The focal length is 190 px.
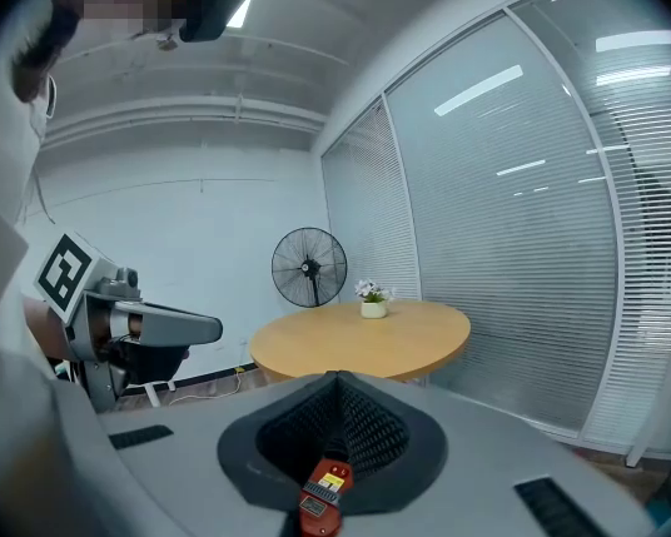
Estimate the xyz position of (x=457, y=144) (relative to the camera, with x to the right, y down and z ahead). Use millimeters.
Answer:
(680, -707, 851)

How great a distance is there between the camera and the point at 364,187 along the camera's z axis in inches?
61.43

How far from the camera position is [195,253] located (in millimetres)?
1665

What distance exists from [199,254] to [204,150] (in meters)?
1.189

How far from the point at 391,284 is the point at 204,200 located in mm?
2016

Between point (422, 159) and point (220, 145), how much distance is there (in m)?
2.125

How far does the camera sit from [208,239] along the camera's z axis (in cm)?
172.8

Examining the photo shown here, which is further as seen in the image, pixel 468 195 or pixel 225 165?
pixel 225 165

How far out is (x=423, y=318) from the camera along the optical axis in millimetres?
772

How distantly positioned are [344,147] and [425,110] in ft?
3.021

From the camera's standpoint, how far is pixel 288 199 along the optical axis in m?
2.125

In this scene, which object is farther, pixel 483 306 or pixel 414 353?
pixel 483 306

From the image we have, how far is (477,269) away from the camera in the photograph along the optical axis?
0.869 metres

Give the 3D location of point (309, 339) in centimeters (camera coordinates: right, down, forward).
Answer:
(-10.1, 27.8, 70.2)

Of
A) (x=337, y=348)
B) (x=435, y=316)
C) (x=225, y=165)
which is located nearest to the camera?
(x=337, y=348)

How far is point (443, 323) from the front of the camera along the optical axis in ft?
2.184

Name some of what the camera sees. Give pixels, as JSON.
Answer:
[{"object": "red vacuum cleaner", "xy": [323, 500]}]

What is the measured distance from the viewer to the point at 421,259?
1178 mm
